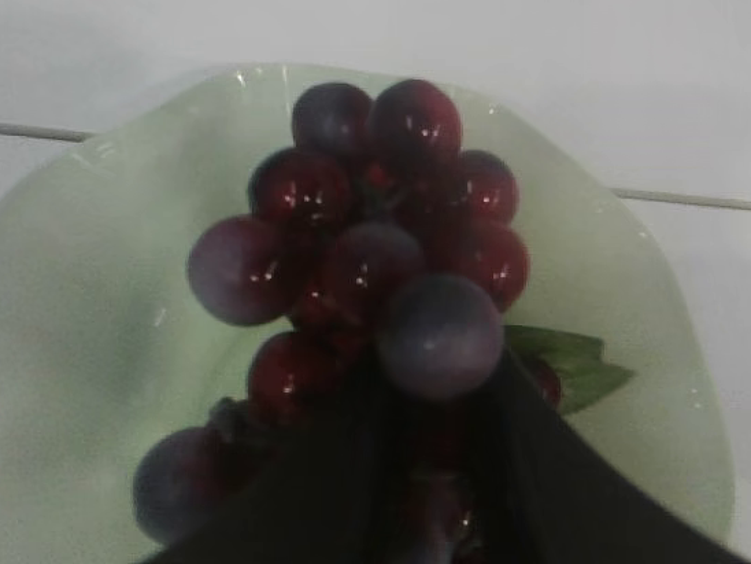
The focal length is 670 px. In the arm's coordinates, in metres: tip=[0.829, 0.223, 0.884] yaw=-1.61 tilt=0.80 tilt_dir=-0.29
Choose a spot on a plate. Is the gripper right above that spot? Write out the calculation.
Plate: pixel (104, 357)
Where the gripper would land: (344, 440)
Gap right in the image: about -0.073 m
Gap up in the image: about 0.019 m
Image right, in the arm's axes = (cos(yaw), sin(yaw)) = (cos(-1.61), sin(-1.61)) = (-0.039, -0.999)
Image up, in the arm's axes = (-sin(yaw), cos(yaw)) = (0.999, -0.039)
Move = gap right * image right + gap up * image up = -0.073 * (-0.039, -0.999) + 0.019 * (0.999, -0.039) = (0.022, 0.072) m
New position = tip + move = (0.829, 0.223) + (0.022, 0.072) = (0.851, 0.295) m
Distance to move = sqrt(0.022^2 + 0.072^2) = 0.075 m
Lined up (within 0.02 m)? 0.075 >= 0.02, so no
